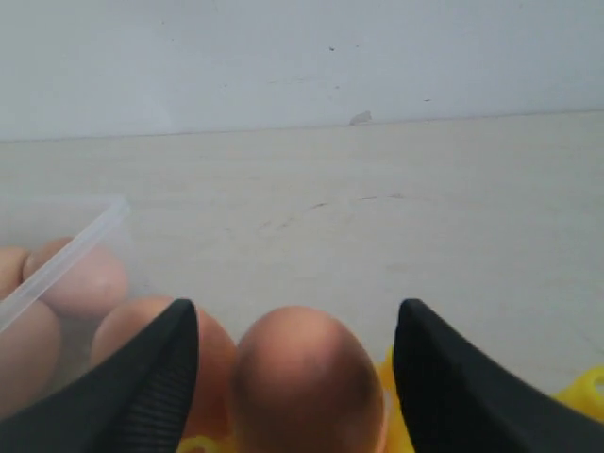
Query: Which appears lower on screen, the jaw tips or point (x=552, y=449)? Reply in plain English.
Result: In the picture, point (x=552, y=449) appears lower than the jaw tips.
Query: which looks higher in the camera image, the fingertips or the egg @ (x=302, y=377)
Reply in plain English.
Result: The fingertips are higher in the camera image.
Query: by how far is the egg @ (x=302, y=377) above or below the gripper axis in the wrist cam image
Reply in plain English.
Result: It's 0.1 centimeters down.
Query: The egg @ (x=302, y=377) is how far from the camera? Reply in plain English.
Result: About 10.5 centimeters.
